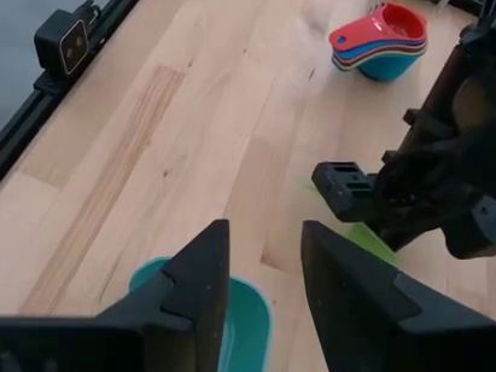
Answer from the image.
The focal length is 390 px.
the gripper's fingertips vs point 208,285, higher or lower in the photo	higher
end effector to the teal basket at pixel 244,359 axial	4.8 inches
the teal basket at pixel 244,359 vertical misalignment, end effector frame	down 7.0 inches
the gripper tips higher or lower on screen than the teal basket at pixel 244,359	higher
